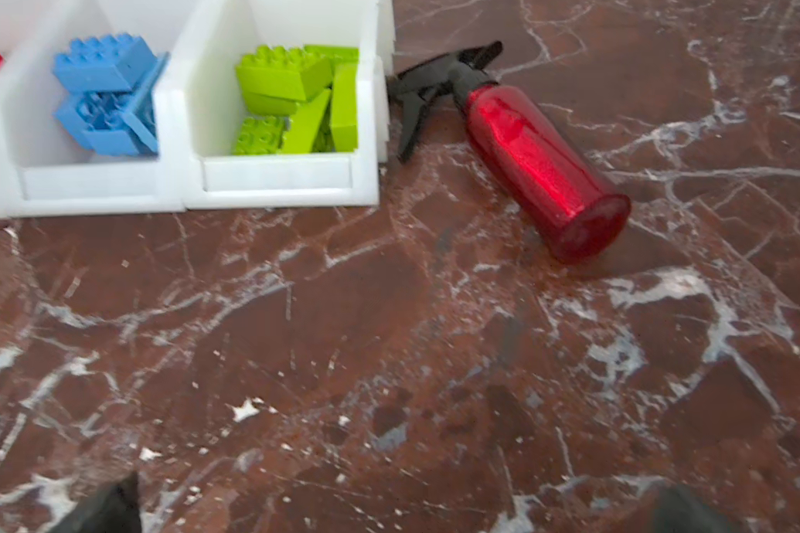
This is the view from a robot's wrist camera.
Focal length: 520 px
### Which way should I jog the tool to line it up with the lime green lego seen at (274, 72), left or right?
For the lime green lego seen at (274, 72), it's left.

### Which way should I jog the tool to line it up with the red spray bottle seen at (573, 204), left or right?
For the red spray bottle seen at (573, 204), it's right.

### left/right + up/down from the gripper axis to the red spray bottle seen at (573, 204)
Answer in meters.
To line the gripper up with the red spray bottle seen at (573, 204) in its own frame, it should move 0.097 m right and 0.028 m down.

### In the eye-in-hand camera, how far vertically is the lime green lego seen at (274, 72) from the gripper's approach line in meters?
A correction of 0.006 m up.

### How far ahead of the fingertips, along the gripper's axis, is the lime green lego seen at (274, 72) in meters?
Approximately 0.292 m.

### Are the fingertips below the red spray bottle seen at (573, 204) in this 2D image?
Yes.

